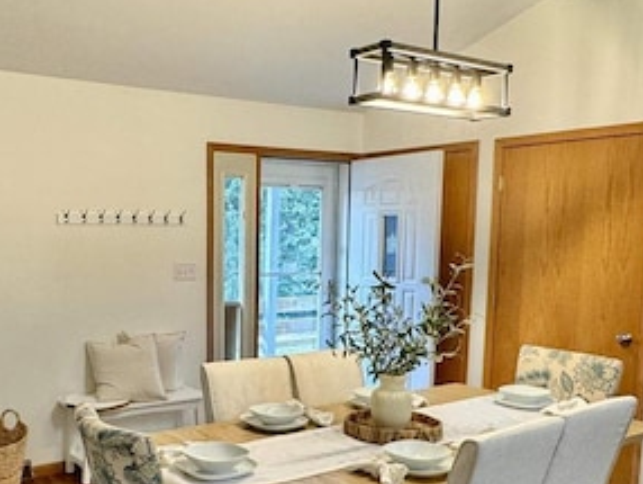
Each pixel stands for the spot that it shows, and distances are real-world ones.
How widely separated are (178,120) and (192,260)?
0.89 m

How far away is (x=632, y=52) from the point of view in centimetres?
432

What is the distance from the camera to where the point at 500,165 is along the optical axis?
15.9ft

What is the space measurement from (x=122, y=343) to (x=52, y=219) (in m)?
0.87

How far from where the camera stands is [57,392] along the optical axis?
421cm

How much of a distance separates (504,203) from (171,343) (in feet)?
7.26

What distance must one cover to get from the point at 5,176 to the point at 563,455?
10.3 feet

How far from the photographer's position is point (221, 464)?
2.15 meters

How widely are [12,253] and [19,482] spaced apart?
129 centimetres

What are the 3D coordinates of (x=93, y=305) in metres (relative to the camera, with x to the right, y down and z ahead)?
(-1.40, 0.38, 4.38)

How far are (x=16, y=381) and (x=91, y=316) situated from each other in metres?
0.60

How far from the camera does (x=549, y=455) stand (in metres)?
2.23

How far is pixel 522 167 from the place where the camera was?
15.5ft

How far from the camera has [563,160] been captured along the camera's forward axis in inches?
179

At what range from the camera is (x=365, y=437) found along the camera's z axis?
2.66 metres

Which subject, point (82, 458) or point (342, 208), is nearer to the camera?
point (82, 458)

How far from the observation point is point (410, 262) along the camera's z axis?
5.34 meters

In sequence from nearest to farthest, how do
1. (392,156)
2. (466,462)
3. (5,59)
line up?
(466,462), (5,59), (392,156)

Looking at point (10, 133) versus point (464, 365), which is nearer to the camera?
point (10, 133)

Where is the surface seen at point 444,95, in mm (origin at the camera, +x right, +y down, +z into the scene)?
(403, -492, 2756)

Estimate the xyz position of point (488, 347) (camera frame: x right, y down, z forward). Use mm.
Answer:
(1038, 690, 4916)

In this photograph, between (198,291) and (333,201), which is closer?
(198,291)

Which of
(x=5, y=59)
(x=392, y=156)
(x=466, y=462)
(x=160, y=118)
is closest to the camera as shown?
(x=466, y=462)
